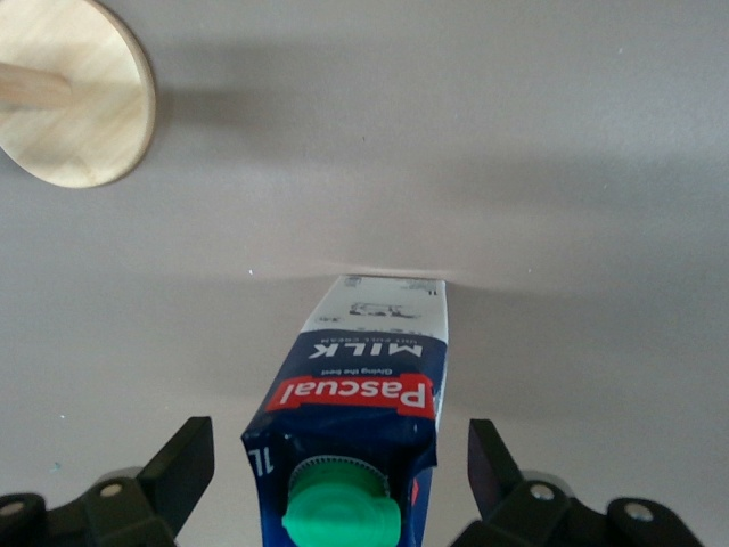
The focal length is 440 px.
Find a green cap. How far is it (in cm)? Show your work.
Location: (340, 506)
Endpoints: (288, 501), (395, 501)
Size in the image = 395 − 288 = 107 px
Real size ≈ 3.1 cm
Depth = focal length × real size / size in the image = 440 × 3.1 / 107 = 12.7 cm
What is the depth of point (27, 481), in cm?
40.5
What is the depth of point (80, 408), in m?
0.374
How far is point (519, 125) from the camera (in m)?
0.275
